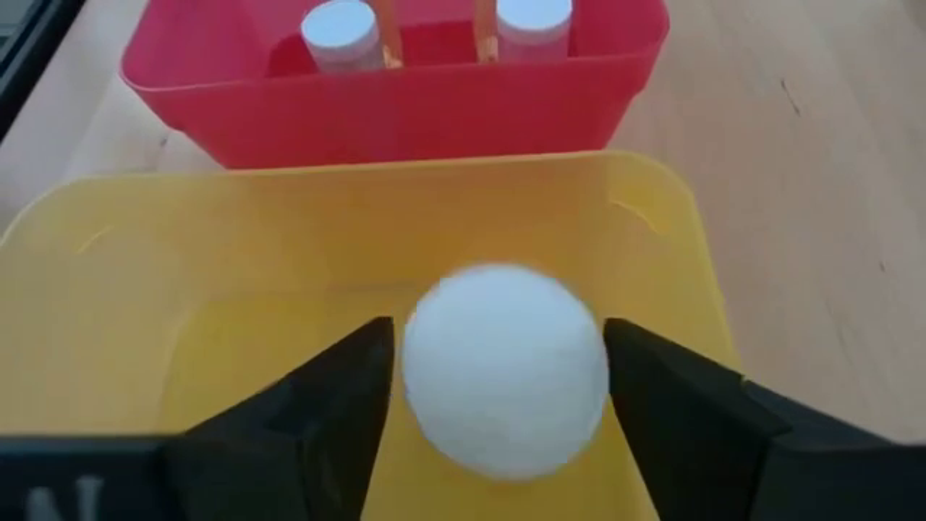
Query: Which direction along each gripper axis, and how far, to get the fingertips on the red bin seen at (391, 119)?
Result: 1 inch left; 2 inches up; 3 inches forward
